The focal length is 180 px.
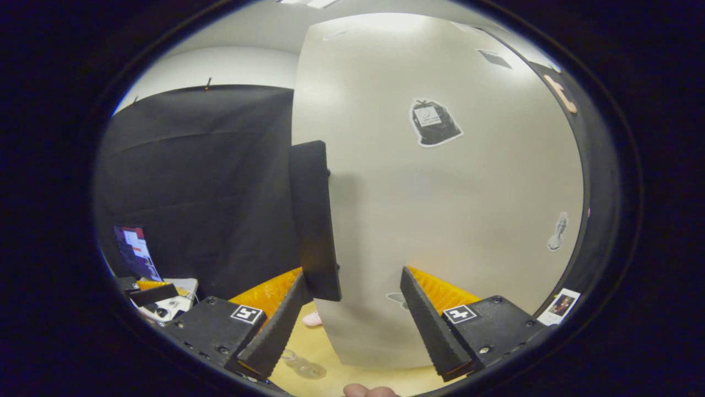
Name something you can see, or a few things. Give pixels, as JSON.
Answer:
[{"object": "handle", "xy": [314, 220]}, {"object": "book", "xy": [562, 306]}, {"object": "monitor", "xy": [135, 251]}, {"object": "door", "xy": [440, 192]}, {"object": "bottle", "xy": [300, 364]}]

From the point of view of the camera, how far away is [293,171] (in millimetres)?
119

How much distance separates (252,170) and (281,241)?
37.4 cm

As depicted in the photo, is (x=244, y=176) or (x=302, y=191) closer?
(x=302, y=191)

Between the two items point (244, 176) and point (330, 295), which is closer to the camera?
point (330, 295)

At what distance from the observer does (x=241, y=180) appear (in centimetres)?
61.5

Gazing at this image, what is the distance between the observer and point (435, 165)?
119 mm

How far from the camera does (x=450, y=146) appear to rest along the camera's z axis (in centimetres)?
11.2

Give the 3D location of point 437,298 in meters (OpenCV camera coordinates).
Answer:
(0.053, 0.068, 0.087)

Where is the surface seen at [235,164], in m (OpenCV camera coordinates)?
(-0.513, -0.191, 0.627)

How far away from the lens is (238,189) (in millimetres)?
608

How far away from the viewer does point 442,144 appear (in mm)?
115

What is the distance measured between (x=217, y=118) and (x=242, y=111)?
209 millimetres

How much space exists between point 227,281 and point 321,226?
2.608ft

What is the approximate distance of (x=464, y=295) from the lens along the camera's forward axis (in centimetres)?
8.0

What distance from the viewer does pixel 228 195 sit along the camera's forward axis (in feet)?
1.996

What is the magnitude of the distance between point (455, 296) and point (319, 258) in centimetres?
9.8

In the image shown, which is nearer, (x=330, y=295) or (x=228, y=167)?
(x=330, y=295)
